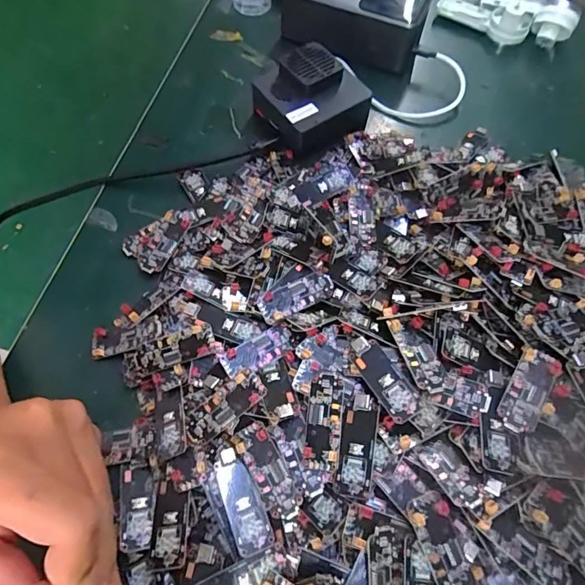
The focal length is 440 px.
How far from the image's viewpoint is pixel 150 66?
166.1 centimetres

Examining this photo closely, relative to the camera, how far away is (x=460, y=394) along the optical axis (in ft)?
0.780

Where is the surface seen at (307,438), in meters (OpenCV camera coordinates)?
(0.008, 0.079, 0.243)

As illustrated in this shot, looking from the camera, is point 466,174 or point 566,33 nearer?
point 466,174

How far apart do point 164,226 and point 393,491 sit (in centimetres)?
22.9

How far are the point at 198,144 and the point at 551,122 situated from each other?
0.329 m

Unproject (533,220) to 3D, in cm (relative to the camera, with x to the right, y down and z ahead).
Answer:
(17.0, -5.1, 31.0)

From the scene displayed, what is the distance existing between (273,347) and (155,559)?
4.87 inches

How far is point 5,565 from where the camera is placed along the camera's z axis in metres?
0.167

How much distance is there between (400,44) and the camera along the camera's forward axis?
0.394 metres

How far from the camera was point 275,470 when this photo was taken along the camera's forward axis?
0.241 metres

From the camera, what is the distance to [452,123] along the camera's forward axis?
1.310 ft

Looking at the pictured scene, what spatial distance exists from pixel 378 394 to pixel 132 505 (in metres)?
0.145

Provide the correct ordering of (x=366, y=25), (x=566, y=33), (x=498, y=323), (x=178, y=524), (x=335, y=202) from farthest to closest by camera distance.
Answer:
(x=566, y=33)
(x=366, y=25)
(x=335, y=202)
(x=498, y=323)
(x=178, y=524)

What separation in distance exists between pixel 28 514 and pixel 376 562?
0.504ft

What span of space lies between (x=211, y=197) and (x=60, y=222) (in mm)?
931

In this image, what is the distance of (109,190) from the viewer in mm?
346

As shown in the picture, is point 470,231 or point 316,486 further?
point 470,231

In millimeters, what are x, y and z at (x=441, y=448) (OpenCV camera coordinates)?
(80, 83, 238)

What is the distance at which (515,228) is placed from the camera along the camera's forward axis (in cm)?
30.5

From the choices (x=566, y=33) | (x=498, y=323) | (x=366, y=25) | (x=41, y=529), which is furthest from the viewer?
(x=566, y=33)

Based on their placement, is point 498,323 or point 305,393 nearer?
point 305,393

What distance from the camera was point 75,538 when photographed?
0.152 m
